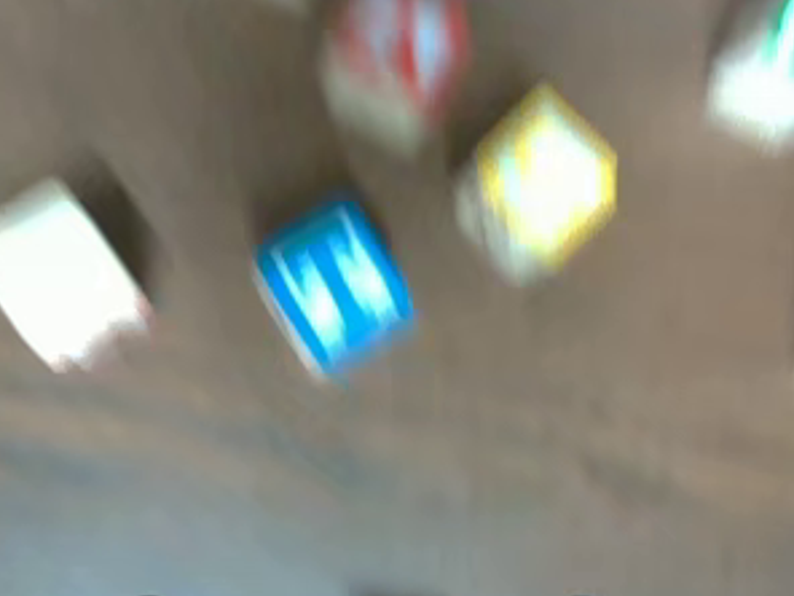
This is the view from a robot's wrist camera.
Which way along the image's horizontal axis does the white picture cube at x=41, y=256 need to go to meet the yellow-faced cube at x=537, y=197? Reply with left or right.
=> right
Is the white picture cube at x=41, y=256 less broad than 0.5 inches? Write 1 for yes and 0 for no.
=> 0
